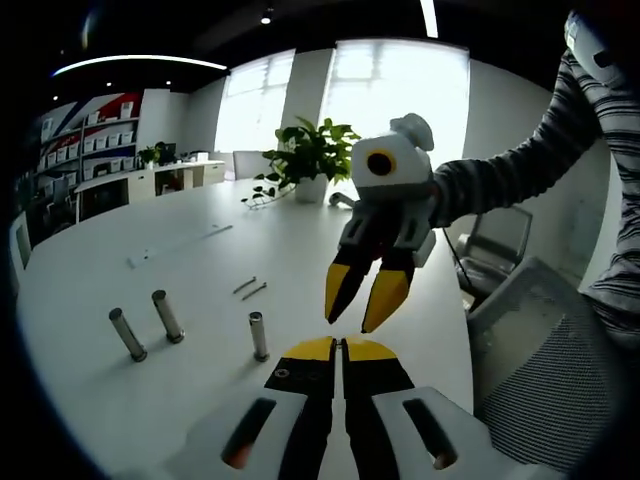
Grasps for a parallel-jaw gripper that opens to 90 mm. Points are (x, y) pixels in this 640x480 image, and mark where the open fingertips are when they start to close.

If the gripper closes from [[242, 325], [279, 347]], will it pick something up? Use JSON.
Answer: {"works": true}

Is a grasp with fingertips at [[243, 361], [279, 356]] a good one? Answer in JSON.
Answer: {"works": false, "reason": "misses"}

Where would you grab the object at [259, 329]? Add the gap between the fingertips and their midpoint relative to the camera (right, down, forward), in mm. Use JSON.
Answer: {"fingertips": [[241, 338], [275, 336]], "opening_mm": 35, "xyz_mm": [-75, 94, 189]}

